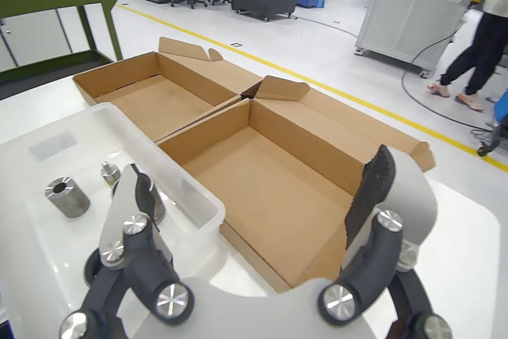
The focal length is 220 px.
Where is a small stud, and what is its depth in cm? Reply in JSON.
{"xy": [111, 172], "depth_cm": 32.6}
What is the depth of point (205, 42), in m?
2.499
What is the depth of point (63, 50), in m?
1.501
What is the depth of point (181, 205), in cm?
34.7
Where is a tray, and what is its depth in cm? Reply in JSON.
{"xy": [200, 194], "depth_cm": 26.5}
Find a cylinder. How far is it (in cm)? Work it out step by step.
Position in the image: (67, 196)
Endpoints: (52, 181), (84, 213)
Size in the image = sqrt((84 - 52)^2 + (213 - 181)^2) = 45 px
True size ≈ 6.1 cm
Depth = focal length * true size / size in the image = 220 * 6.1 / 45 = 29.8 cm
